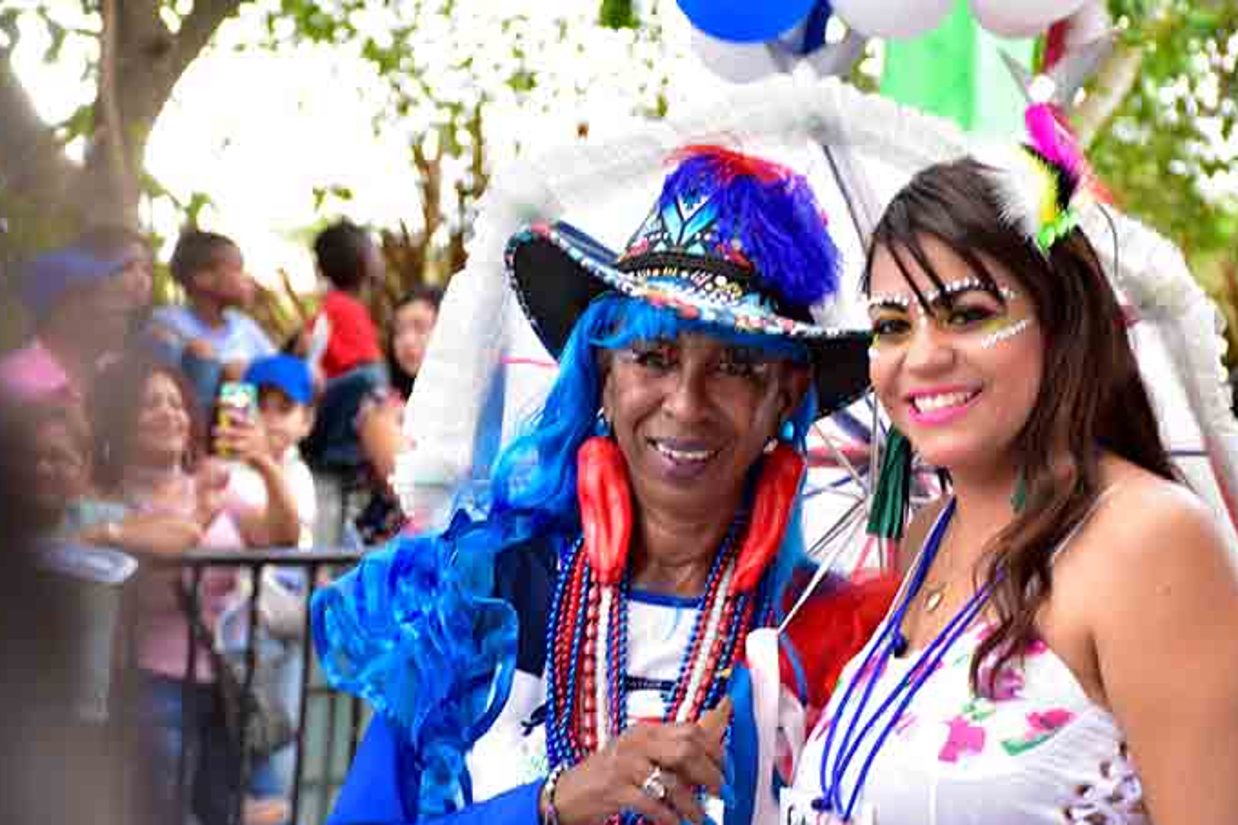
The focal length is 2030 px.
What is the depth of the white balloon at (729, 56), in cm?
522.7
